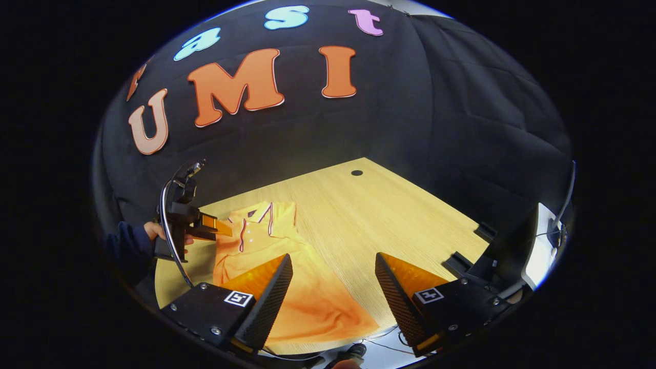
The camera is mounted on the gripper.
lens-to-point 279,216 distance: 47.6 cm
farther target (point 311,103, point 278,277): point 311,103
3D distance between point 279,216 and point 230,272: 24.3 cm
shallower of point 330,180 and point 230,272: point 230,272
